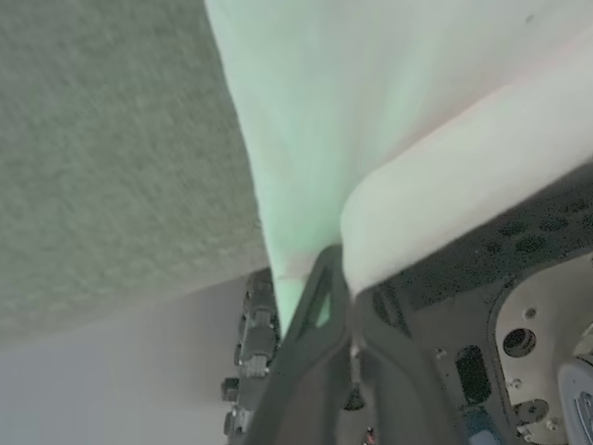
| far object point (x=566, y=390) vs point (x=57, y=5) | point (x=566, y=390) |
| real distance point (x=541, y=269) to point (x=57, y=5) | 322 mm |
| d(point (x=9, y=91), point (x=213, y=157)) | 43 mm |
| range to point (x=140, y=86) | 110 mm |
